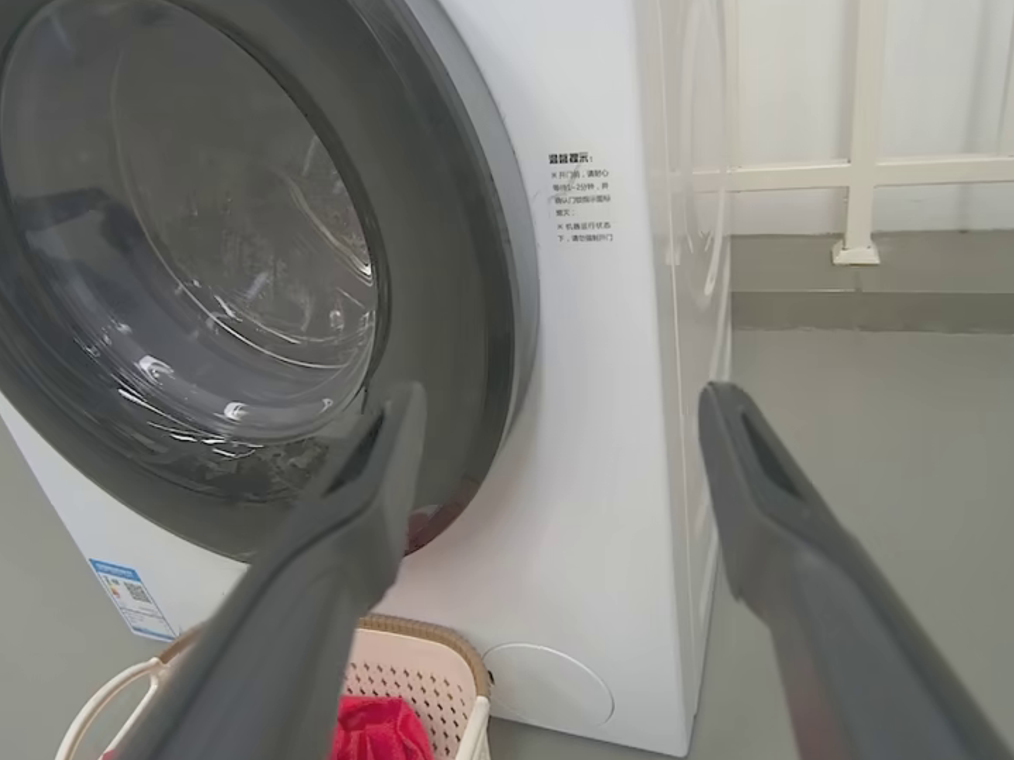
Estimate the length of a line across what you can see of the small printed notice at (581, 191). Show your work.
Physical span ~ 4.4 cm
Opposite edges: (581, 152), (581, 243)
Apparent span = 243 - 152 = 91 px
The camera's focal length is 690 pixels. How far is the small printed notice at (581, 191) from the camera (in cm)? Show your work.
Distance from the camera = focal length * physical span / apparent span = 690 * 4.4 / 91 = 33.4 cm
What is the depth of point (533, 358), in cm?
36.7
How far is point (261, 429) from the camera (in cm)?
48.6
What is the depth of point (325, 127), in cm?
32.3
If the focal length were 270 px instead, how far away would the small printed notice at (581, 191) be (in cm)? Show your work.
Distance from the camera = focal length * physical span / apparent span = 270 * 4.4 / 91 = 13.1 cm
